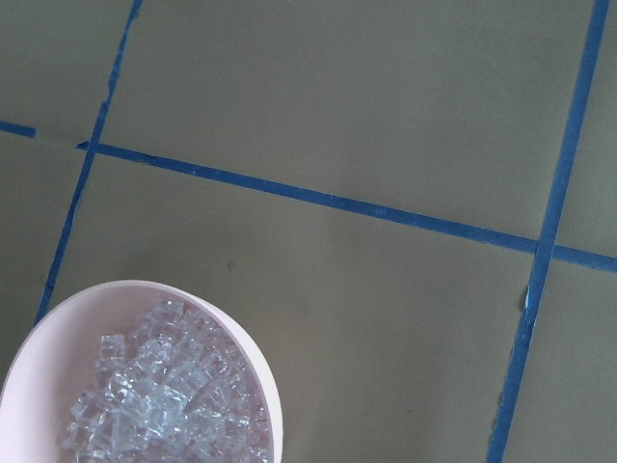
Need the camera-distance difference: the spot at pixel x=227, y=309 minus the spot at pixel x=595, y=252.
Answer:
6.2 centimetres
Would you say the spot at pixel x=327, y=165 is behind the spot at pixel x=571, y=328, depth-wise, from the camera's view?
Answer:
yes
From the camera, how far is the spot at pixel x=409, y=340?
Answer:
33.6 centimetres
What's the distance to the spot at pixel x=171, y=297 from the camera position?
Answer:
31.4 centimetres
